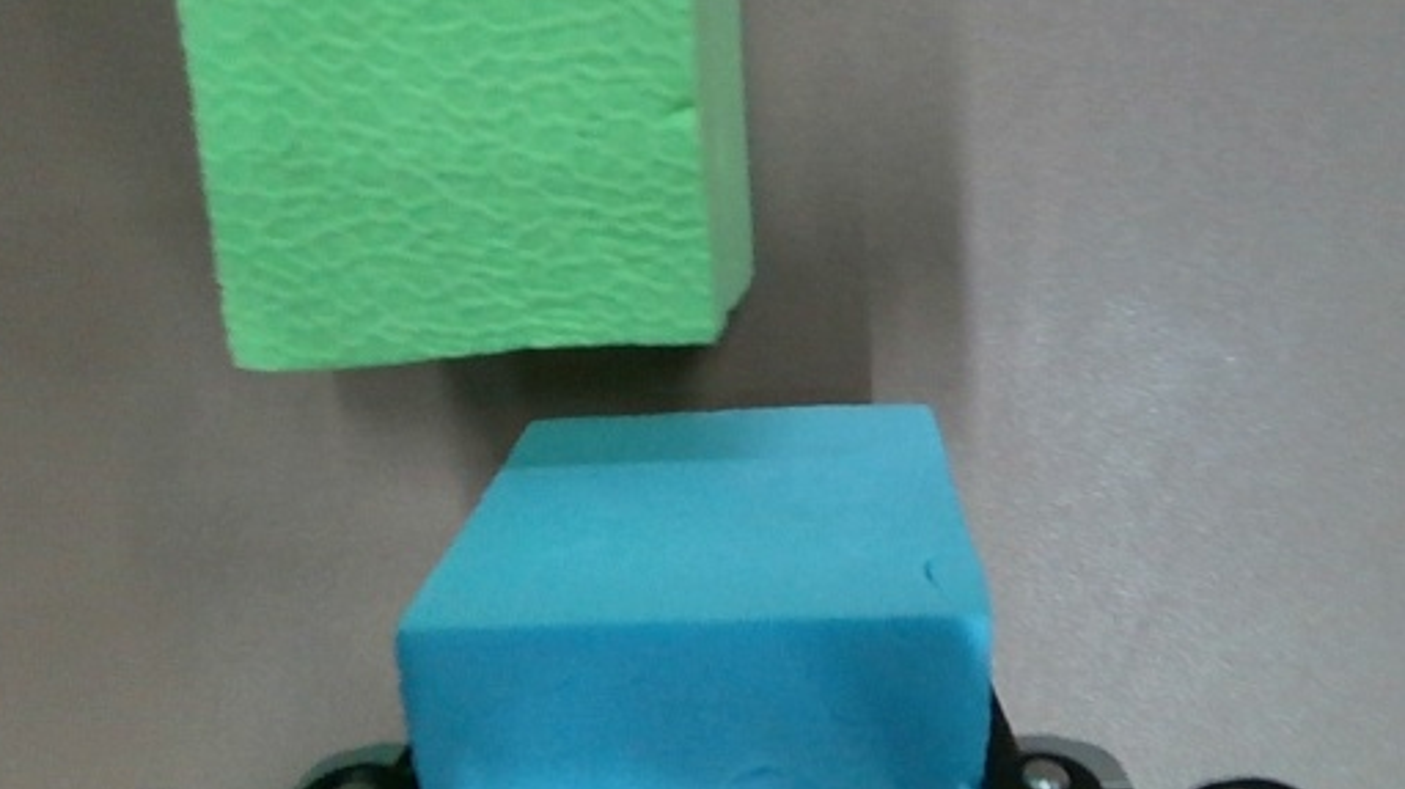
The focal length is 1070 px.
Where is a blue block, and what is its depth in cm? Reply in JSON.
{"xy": [694, 652], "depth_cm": 10.1}
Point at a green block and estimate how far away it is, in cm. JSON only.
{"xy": [468, 70], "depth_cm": 12.1}
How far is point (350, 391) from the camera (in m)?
0.193
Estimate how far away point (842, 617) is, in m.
0.100
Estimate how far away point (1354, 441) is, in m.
0.188
